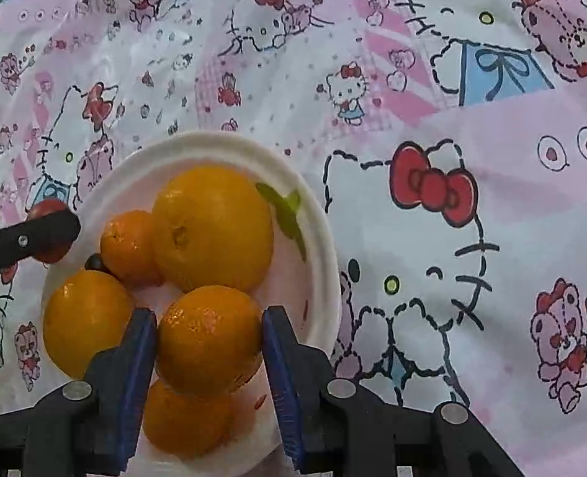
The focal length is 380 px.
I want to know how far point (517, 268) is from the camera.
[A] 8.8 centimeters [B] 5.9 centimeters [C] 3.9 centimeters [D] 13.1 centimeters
[D]

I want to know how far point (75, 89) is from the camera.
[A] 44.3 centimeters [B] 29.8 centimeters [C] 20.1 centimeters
[B]

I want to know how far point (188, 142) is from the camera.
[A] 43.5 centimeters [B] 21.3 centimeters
[B]

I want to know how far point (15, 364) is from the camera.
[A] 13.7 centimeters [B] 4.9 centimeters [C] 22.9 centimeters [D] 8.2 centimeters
[C]

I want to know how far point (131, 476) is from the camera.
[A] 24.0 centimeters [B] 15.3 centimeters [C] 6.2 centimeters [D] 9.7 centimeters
[B]

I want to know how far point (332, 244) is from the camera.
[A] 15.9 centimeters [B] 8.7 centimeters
[A]

